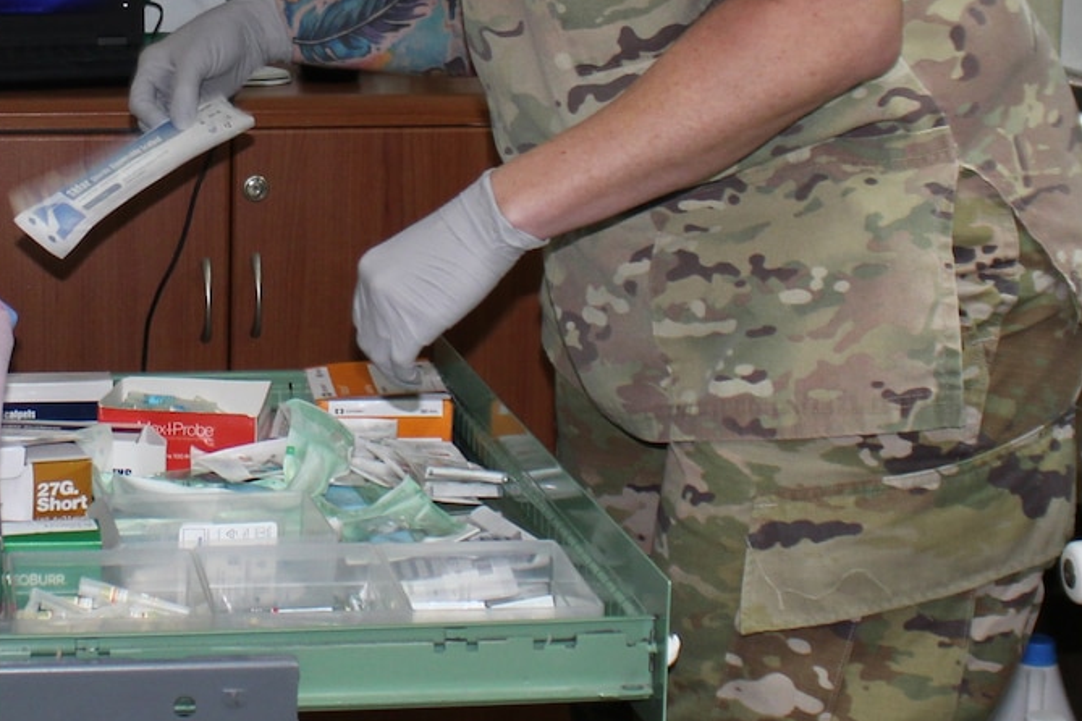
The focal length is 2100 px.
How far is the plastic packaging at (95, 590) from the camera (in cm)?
124.9
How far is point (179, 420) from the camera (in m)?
1.56
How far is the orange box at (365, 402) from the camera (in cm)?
155.7
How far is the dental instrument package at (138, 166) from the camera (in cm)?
167.9
